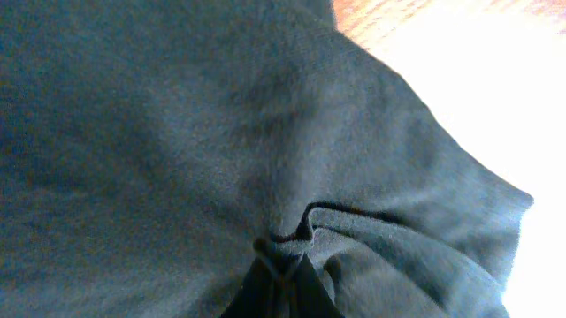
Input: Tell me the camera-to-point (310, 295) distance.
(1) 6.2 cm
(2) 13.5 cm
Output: (1)
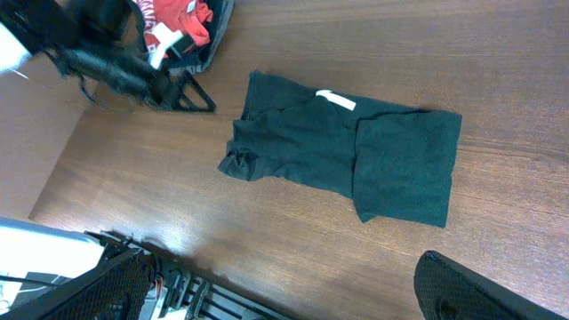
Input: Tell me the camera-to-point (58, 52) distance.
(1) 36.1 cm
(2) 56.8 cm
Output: (1)
